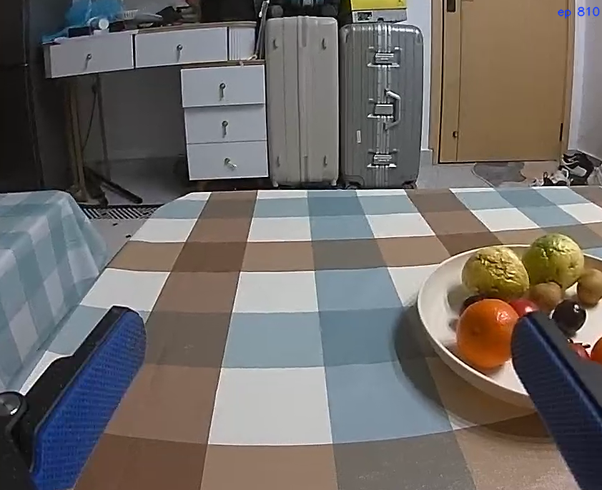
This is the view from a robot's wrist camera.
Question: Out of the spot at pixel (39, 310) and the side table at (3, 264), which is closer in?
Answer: The closer one is the side table at (3, 264).

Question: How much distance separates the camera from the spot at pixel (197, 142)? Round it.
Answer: Roughly 1.8 meters from the viewpoint.

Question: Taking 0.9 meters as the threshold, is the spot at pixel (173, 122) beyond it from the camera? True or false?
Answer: True.

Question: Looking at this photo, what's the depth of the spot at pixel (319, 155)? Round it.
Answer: Approximately 1.8 meters.

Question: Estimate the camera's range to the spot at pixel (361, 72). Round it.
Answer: 1.6 meters or so.

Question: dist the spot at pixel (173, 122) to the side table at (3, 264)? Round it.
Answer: My estimate is 1.7 meters.

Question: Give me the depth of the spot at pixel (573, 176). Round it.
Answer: Approximately 1.9 meters.

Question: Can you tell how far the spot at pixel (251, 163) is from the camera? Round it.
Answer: Somewhere near 1.8 meters.

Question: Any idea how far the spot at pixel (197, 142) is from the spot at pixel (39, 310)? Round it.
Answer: Estimated: 1.2 meters.

